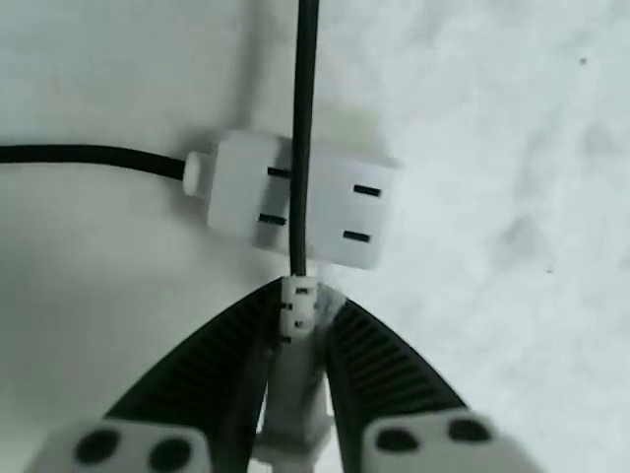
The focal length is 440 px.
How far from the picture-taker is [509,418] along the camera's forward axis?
15.1cm

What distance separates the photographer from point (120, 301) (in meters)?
0.136

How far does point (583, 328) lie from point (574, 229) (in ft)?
0.110

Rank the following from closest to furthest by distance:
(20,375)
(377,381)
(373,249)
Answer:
(377,381) → (373,249) → (20,375)

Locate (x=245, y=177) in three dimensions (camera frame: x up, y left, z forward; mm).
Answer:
(15, 20, 112)

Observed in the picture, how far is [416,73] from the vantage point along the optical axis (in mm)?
127

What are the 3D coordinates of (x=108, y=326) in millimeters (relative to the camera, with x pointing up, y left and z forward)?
(-28, 67, 138)

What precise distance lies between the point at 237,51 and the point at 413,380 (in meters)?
0.097

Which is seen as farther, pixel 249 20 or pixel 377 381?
pixel 249 20

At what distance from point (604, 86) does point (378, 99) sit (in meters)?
0.066

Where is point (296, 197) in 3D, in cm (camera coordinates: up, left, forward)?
(1.0, 0.7, 11.0)

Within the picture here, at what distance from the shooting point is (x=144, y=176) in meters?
0.129

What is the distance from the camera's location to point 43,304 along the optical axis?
13.6 cm

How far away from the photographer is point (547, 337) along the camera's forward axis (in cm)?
14.5

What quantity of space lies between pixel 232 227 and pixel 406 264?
0.182ft

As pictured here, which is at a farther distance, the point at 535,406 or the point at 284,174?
the point at 535,406

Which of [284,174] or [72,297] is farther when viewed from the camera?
[72,297]

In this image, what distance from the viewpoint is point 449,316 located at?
0.466 ft

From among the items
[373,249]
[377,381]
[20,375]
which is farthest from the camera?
[20,375]

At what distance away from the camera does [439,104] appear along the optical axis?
12.9 centimetres

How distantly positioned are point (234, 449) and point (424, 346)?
2.96 inches

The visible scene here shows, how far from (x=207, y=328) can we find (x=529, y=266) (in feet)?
0.324

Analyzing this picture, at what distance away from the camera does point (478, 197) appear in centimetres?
13.5
